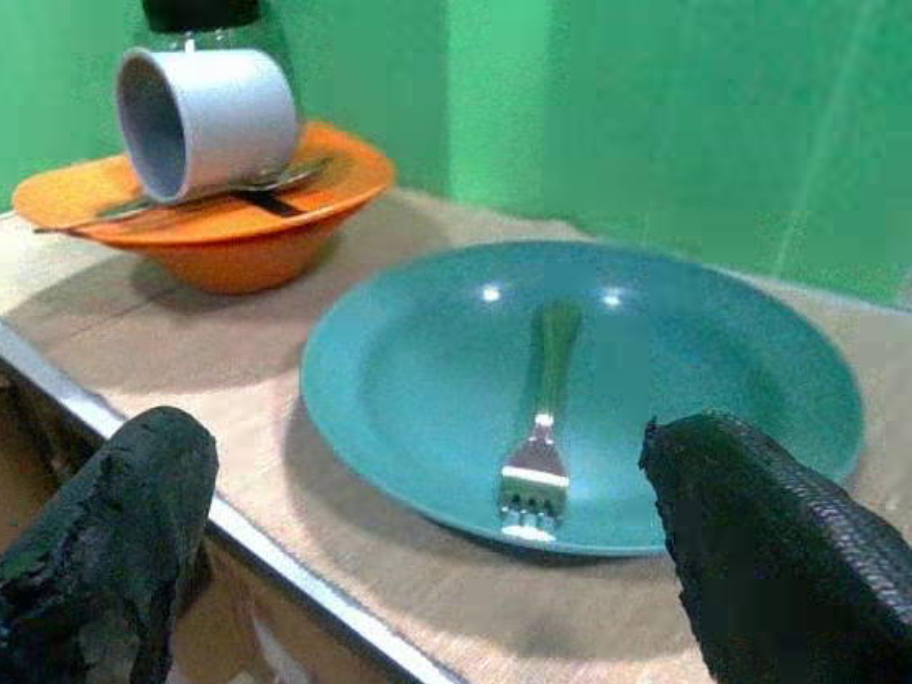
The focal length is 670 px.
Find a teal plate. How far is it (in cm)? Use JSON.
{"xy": [421, 360], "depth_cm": 33.0}
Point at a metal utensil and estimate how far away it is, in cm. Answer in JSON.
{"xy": [299, 173], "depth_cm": 41.5}
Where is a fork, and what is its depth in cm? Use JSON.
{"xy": [534, 477], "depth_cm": 25.7}
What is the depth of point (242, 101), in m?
0.36
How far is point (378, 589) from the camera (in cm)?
23.4
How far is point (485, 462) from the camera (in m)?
0.27
